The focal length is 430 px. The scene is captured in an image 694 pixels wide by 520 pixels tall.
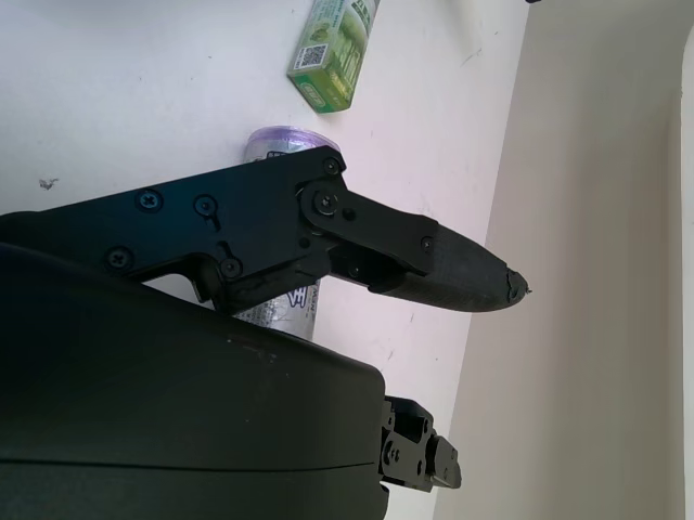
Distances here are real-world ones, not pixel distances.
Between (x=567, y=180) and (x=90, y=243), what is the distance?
66.3 cm

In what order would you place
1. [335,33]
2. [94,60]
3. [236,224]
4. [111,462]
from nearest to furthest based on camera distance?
[111,462] < [236,224] < [94,60] < [335,33]

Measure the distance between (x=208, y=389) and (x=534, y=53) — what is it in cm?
80.0

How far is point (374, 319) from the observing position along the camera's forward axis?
1.173ft

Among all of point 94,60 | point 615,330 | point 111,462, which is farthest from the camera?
point 615,330

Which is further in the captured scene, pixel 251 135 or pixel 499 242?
pixel 499 242

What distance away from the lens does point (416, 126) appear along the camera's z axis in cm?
39.8

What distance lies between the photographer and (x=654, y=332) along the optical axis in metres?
0.52

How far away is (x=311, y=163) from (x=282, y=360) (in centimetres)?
4.1

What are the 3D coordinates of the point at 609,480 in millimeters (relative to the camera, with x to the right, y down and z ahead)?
(291, 251, 483)

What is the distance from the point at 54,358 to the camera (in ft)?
0.16

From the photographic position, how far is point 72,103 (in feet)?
0.51

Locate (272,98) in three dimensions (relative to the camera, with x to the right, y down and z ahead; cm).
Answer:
(-4.7, -9.2, 24.1)

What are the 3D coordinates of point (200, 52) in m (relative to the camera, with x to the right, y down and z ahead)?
(-0.074, -0.099, 0.200)

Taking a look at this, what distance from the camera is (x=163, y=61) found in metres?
0.18

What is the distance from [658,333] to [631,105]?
33.9 centimetres

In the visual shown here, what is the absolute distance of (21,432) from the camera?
0.05 m

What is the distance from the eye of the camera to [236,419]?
6.5cm

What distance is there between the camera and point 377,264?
0.10 m

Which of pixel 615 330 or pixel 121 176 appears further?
pixel 615 330

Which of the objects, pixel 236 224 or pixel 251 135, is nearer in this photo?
pixel 236 224

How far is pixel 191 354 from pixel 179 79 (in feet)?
0.56
